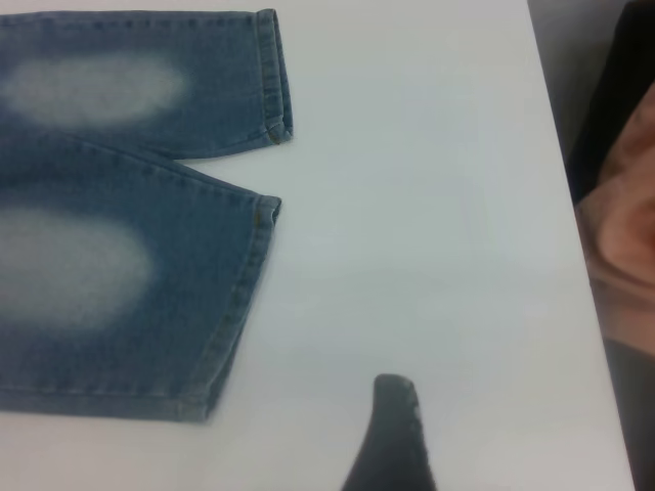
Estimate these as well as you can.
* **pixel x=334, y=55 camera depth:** 61.8 centimetres
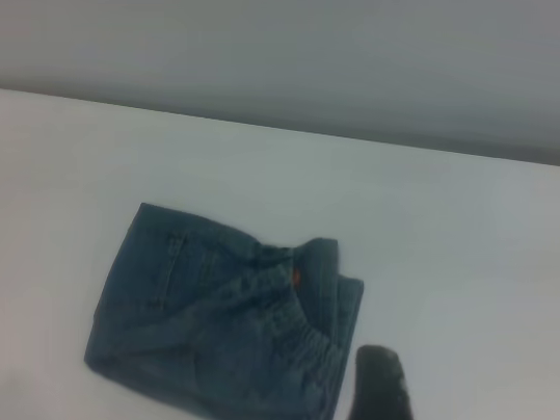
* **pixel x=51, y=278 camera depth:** 77.5 centimetres
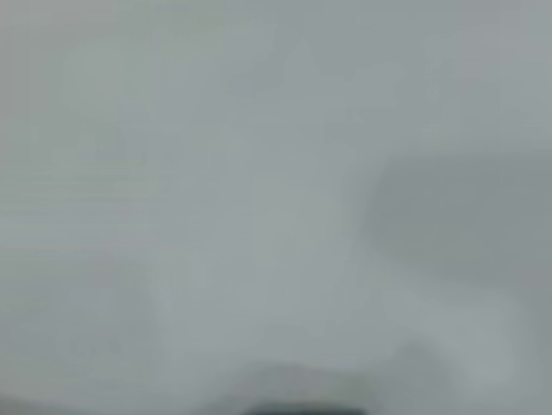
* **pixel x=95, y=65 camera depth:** 32.5 centimetres
